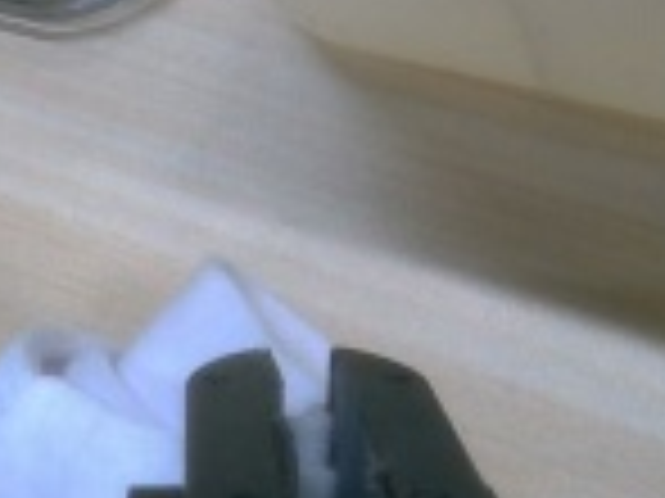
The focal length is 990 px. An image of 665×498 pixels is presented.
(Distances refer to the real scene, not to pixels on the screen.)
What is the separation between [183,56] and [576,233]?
0.247 ft

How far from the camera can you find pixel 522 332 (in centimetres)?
14.4

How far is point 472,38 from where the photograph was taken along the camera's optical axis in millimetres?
139

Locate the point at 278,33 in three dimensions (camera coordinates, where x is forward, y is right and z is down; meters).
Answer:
(0.173, -0.010, -0.036)

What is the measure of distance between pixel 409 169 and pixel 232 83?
36mm

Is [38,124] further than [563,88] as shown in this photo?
Yes

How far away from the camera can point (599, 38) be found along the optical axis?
12.4 cm

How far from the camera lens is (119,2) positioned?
185 millimetres

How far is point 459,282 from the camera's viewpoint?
0.488 ft

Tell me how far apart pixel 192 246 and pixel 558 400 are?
64mm

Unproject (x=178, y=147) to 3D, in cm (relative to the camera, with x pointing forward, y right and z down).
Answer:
(17.1, -2.7, -1.7)

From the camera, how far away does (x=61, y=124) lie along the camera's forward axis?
181mm

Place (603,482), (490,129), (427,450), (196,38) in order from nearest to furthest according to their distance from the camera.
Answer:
(427,450), (603,482), (490,129), (196,38)

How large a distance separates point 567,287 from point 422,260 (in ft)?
0.07

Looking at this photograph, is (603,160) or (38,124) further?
(38,124)

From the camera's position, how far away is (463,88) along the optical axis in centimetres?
15.9

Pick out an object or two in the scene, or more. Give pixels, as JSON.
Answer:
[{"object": "cloth", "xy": [24, 482]}]

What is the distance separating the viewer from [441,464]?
7.9cm
